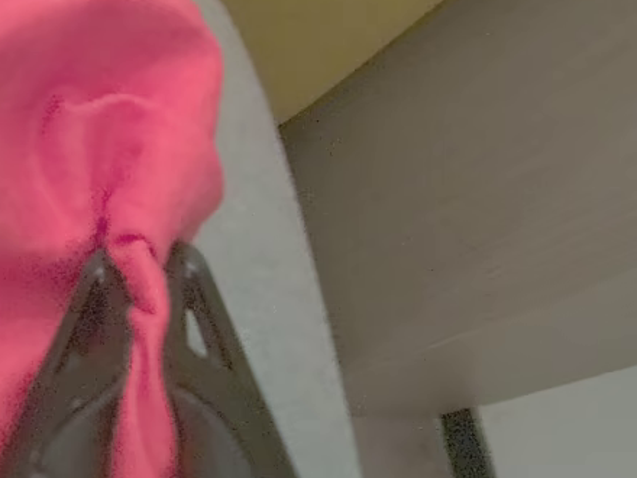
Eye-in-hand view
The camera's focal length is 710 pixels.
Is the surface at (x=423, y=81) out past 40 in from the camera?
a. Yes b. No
b

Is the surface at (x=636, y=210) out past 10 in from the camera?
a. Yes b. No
a

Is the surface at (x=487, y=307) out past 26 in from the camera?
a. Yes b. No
b

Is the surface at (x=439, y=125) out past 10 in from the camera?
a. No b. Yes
b

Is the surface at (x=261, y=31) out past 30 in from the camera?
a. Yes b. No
b

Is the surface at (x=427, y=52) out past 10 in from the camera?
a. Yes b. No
a

